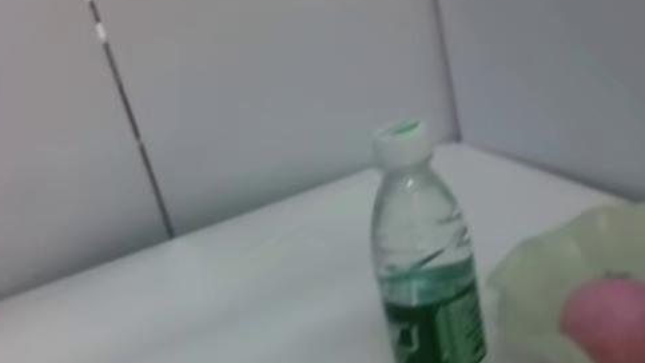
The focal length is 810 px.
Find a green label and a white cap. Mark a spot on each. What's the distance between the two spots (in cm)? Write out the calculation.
Green label: at (438, 338), depth ≈ 47.7 cm
White cap: at (402, 144), depth ≈ 44.1 cm
Gap in the image plane ≈ 11.1 cm
Depth gap = 47.7 - 44.1 = 3.6 cm
Distance = sqrt(gap in the image plane^2 + depth gap^2) = sqrt(11.1^2 + 3.6^2) = 11.7 cm
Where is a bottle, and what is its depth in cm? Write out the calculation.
Location: (421, 235)
Edges: (376, 275), (473, 259)
Size in the image = sqrt((473 - 376)^2 + (275 - 259)^2) = 98 px
True size ≈ 5.7 cm
Distance = focal length * true size / size in the image = 810 * 5.7 / 98 = 47.1 cm
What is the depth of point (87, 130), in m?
0.832
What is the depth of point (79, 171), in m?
0.844
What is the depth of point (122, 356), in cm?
67.3
